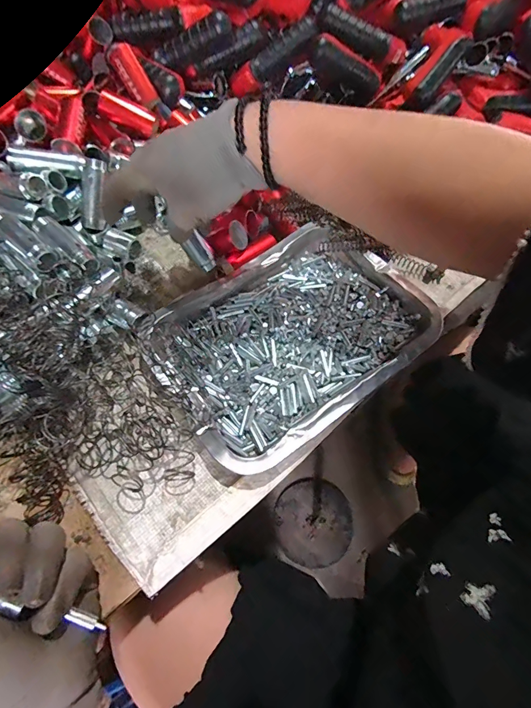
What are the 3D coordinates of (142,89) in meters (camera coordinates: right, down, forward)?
(-0.143, -0.306, 0.428)

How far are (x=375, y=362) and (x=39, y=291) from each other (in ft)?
1.046

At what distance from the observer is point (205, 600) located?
1.094 feet

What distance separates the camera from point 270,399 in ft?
1.097

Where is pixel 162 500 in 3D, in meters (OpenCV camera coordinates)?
(-0.084, 0.119, 0.301)

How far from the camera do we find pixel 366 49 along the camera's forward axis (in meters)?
0.502

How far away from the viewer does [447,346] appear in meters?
0.449

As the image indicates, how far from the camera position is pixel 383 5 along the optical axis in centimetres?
51.8

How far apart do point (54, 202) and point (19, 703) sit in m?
0.405

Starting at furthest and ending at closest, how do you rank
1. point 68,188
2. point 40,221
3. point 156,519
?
point 68,188, point 40,221, point 156,519

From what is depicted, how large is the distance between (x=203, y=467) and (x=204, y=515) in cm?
3.9

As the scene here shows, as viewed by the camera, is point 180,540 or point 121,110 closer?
point 180,540

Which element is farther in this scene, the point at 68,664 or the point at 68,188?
the point at 68,188

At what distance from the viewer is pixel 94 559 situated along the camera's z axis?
28.2cm

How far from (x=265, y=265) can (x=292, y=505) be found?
0.616 m

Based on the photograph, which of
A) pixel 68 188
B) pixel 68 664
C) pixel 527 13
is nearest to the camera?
pixel 68 664

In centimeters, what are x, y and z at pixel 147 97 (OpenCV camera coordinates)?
(-13.8, -30.0, 43.2)

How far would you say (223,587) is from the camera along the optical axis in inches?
13.66

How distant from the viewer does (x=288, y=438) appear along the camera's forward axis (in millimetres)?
300

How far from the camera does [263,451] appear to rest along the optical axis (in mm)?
307

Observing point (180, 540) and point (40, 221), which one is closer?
point (180, 540)

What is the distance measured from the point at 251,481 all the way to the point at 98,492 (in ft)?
0.410

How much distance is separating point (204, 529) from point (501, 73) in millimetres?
752
